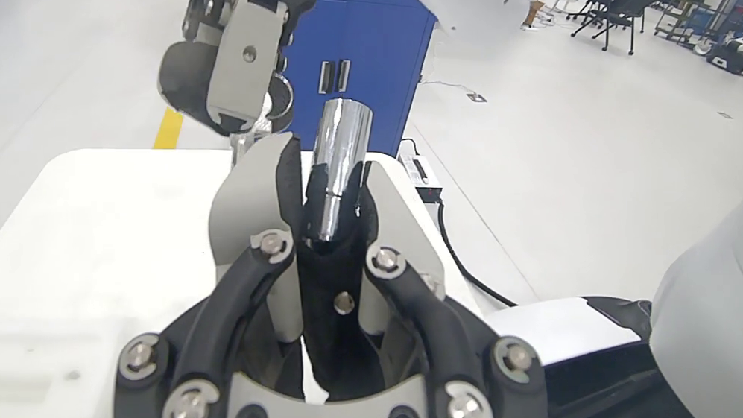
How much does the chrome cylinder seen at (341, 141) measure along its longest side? 50 mm
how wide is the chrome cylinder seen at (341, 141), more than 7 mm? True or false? true
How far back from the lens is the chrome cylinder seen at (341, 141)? 122 mm
